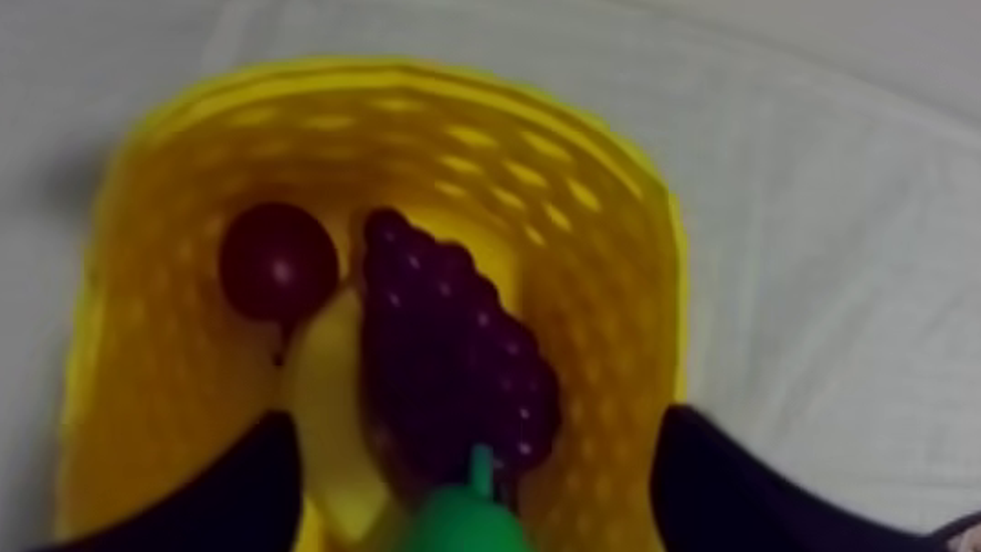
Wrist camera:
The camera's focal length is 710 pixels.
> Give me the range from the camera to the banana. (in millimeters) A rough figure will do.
278 millimetres.
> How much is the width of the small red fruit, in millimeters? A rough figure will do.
52 millimetres.
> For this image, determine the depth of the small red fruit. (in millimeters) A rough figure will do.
287 millimetres.
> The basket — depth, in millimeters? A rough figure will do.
252 millimetres.
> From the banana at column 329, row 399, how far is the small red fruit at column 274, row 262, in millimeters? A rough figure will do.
61 millimetres.
